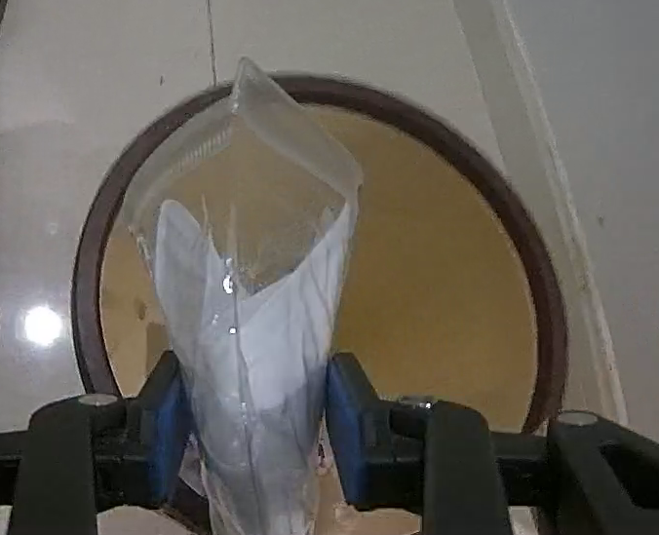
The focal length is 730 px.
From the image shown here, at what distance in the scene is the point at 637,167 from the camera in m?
0.593

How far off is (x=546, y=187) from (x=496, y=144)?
9.5 centimetres

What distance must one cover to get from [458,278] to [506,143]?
367 mm

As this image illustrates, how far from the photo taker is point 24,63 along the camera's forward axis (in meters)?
0.608

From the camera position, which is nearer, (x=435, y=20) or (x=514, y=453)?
(x=514, y=453)

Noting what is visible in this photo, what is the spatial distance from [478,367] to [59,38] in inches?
19.12

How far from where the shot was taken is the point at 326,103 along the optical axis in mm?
384

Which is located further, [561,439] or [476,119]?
[476,119]

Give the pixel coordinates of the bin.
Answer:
[539,269]

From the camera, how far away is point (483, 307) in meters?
0.415

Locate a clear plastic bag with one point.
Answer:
(251,269)

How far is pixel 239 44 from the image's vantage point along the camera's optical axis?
0.700m

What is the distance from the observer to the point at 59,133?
1.959ft

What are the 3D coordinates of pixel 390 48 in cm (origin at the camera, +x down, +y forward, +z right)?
(-23.7, 77.0, 6.9)

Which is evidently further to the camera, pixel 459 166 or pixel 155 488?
pixel 459 166

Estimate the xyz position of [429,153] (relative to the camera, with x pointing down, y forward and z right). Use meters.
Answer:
(-0.063, 0.400, 0.056)

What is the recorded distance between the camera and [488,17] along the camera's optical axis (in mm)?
775

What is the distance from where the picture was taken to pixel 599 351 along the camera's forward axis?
2.066 ft

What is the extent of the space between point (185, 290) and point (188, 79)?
22.65 inches
